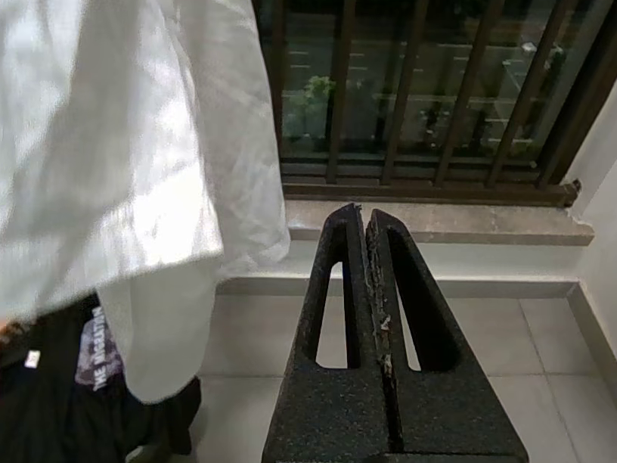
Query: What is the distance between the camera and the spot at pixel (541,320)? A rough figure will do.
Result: 51 in
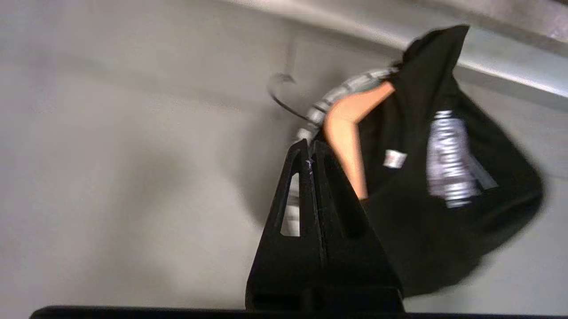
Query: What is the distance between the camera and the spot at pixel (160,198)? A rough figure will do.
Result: 27 in
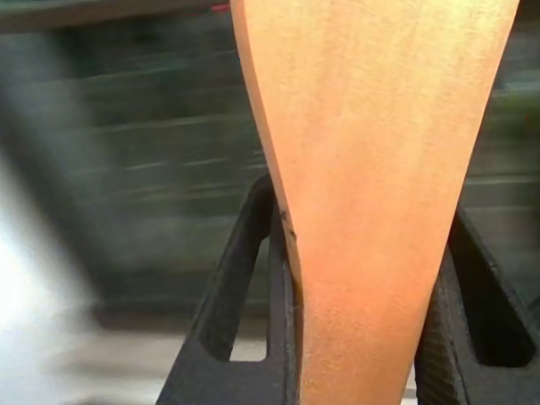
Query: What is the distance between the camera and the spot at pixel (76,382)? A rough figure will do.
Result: 61 in
